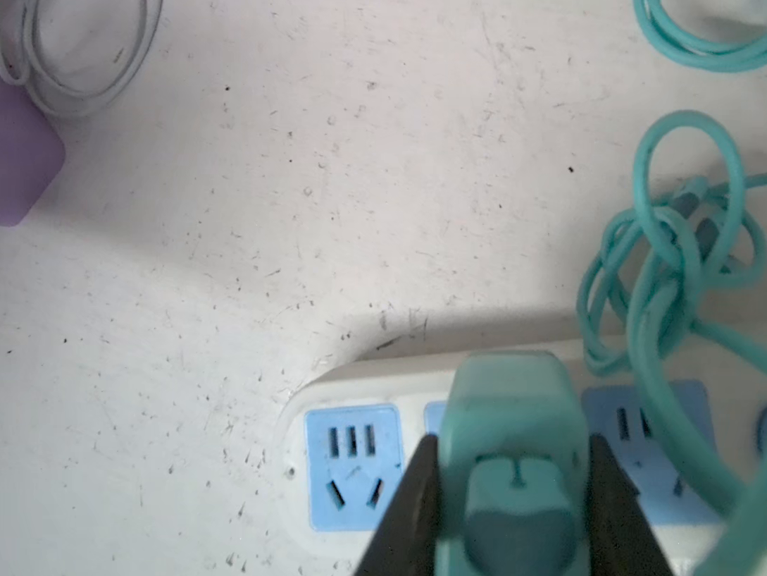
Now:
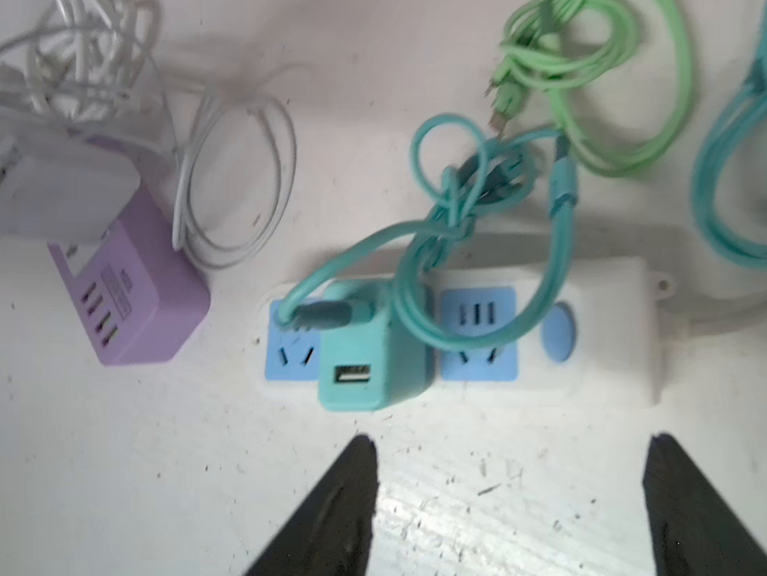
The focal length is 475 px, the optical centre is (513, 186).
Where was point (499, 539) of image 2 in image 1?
hidden
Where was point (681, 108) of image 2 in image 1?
out of view
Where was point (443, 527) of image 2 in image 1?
hidden
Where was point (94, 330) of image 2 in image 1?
out of view
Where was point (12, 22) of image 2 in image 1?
out of view
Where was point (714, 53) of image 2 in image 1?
out of view
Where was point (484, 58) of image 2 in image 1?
out of view
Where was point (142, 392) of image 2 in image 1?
out of view
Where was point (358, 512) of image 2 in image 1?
on the gripper
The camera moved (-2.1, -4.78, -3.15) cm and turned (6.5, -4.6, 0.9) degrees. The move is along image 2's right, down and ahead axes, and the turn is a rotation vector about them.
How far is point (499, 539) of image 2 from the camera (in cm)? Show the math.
Match in image 1: hidden, so can't triangulate
Depth by eye ≈ 20.1 cm
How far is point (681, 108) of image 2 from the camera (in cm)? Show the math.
Match in image 1: out of view, so can't triangulate
Depth by eye ≈ 20.7 cm
